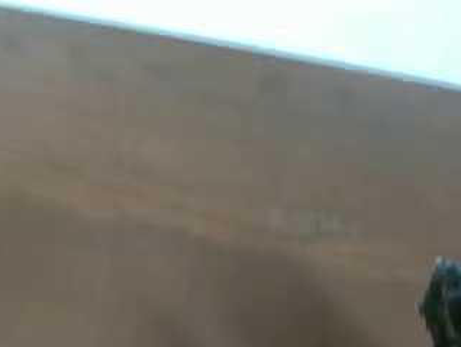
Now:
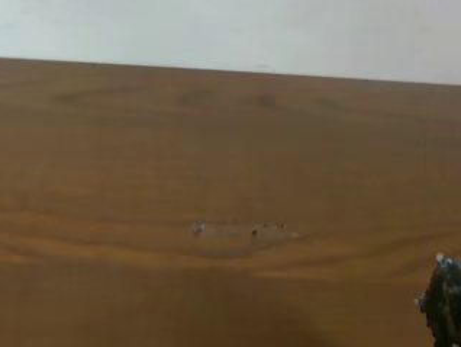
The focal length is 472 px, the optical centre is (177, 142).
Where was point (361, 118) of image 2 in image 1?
[440, 126]
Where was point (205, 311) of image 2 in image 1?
[267, 286]
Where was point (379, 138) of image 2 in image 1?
[454, 149]
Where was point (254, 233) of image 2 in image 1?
[319, 224]
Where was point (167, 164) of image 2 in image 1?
[246, 146]
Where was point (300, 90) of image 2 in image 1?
[383, 88]
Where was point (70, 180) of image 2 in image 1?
[159, 149]
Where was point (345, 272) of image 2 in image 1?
[398, 274]
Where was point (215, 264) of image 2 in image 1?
[280, 247]
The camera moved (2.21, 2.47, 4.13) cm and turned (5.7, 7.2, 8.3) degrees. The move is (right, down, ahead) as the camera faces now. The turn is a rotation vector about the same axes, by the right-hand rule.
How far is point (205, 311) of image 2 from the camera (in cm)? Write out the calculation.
In image 1: (267, 286)
Lens distortion: small
Without the rotation = (267, 286) rotated by (-5.7, -7.2, -8.3) degrees = (232, 325)
Shift in x = 232 - 205 = 27 px
Pixels from centre = 232 - 177 = 55 px
Depth = (focal length · move right - pixels from centre · move ahead) / shift = (472 · 2.21 - 55 · 4.13) / 27 = (1043.12 - 227.15) / 27 = 815.97 / 27 = 30.2 cm
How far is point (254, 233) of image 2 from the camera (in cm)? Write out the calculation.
In image 1: (319, 224)
Lens distortion: small
Without the rotation = (319, 224) rotated by (-5.7, -7.2, -8.3) degrees = (272, 253)
Shift in y = 253 - 233 = 20 px
Pixels from centre = 253 - 142 = 111 px
Depth = (focal length · move down - pixels from centre · move ahead) / shift = (472 · 2.47 - 111 · 4.13) / 20 = (1165.84 - 458.43) / 20 = 707.41 / 20 = 35.4 cm
